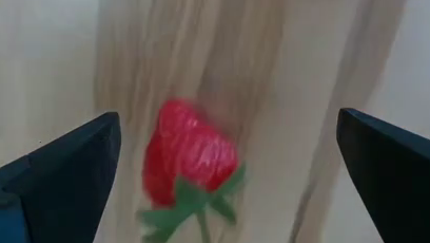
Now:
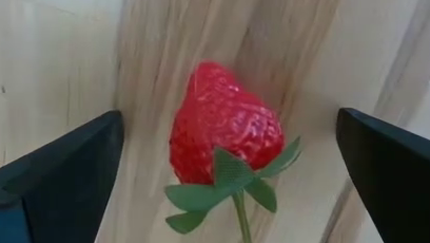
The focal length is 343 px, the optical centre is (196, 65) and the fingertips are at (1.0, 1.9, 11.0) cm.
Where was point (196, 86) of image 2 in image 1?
[161, 123]
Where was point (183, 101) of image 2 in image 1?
[152, 138]
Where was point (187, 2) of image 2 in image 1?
[151, 51]
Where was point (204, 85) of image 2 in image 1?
[168, 122]
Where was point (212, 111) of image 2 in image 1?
[174, 143]
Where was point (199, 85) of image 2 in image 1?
[163, 122]
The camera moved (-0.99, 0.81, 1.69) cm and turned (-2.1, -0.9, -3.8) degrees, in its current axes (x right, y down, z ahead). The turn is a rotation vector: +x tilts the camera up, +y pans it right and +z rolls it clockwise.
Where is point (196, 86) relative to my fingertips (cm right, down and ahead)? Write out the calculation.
Same point in image 1: (161, 123)
Lens distortion: small
Without the rotation = (161, 123) rotated by (2.1, 0.9, 3.8) degrees = (163, 108)
Shift in x = 163 − 196 = -33 px
Pixels from centre = 163 − 196 = -33 px
Depth = (focal length × move right − pixels from centre × move ahead) ÷ shift = (343 × (-0.99) − (-33) × 1.69) ÷ (-33) = (-339.57 − (-55.77)) ÷ (-33) = -283.8 ÷ (-33) = 8.6 cm
Right of the camera = (x − centre x) × depth ÷ focal length = (196 − 196) × 8.6 ÷ 343 = 0.0 cm
Down from the camera = (y − centre y) × depth ÷ focal length = (86 − 65) × 8.6 ÷ 343 = 0.5 cm
Offset = (right, down, depth) − fingertips = (0.0, 0.5, 8.6) − (1.0, 1.9, 11.0) = (-1.0, -1.4, -2.4) cm
Would the fingertips close on that exact spot? no
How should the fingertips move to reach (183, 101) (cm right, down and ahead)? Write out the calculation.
Same point in image 1: (152, 138)
Lens distortion: small
Without the rotation = (152, 138) rotated by (2.1, 0.9, 3.8) degrees = (153, 122)
Shift in x = 153 − 183 = -30 px
Pixels from centre = 153 − 196 = -43 px
Depth = (focal length × move right − pixels from centre × move ahead) ÷ shift = (343 × (-0.99) − (-43) × 1.69) ÷ (-30) = (-339.57 − (-72.67)) ÷ (-30) = -266.9 ÷ (-30) = 8.9 cm
Right of the camera = (x − centre x) × depth ÷ focal length = (183 − 196) × 8.9 ÷ 343 = -0.3 cm
Down from the camera = (y − centre y) × depth ÷ focal length = (101 − 65) × 8.9 ÷ 343 = 0.9 cm
Offset = (right, down, depth) − fingertips = (-0.3, 0.9, 8.9) − (1.0, 1.9, 11.0) = (-1.3, -1.0, -2.1) cm
Would the fingertips close on that exact spot? maybe
